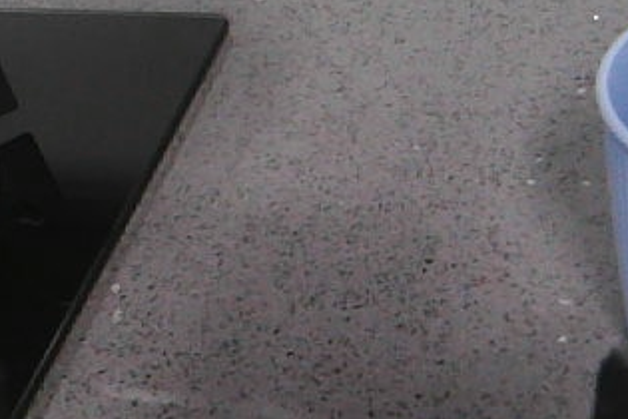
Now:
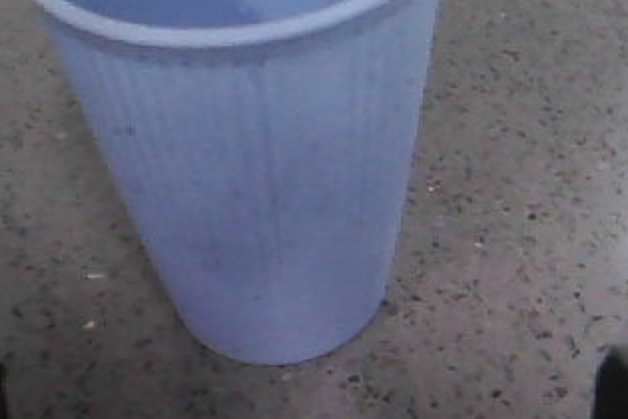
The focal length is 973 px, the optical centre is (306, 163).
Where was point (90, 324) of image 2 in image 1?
[563, 338]
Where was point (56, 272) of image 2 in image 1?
[534, 293]
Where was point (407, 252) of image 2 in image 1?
out of view
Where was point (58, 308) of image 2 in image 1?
[537, 321]
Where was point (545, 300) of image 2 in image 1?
out of view
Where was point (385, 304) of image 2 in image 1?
out of view
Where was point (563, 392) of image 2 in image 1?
out of view
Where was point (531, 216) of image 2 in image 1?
out of view
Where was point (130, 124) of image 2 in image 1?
out of view
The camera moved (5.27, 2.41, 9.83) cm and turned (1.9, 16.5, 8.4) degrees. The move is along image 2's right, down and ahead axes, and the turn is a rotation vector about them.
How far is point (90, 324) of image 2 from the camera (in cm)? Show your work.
In image 1: (563, 338)
Lens distortion: small
With the camera's turn undone = (563, 338) rotated by (-1.9, -16.5, -8.4) degrees = (303, 346)
Parallax in x = 303 - 90 = 213 px
Pixels from centre = 303 - 306 = -3 px
Depth = (focal length · move right - pixels from centre · move ahead) / parallax = (973 · 5.27 - (-3) · 9.83) / 213 = (5127.71 - (-29.49)) / 213 = 5157.2 / 213 = 24.2 cm
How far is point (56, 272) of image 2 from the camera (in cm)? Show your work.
In image 1: (534, 293)
Lens distortion: small
With the camera's turn undone = (534, 293) rotated by (-1.9, -16.5, -8.4) degrees = (269, 308)
Parallax in x = 269 - 56 = 213 px
Pixels from centre = 269 - 306 = -37 px
Depth = (focal length · move right - pixels from centre · move ahead) / parallax = (973 · 5.27 - (-37) · 9.83) / 213 = (5127.71 - (-363.71)) / 213 = 5491.42 / 213 = 25.8 cm
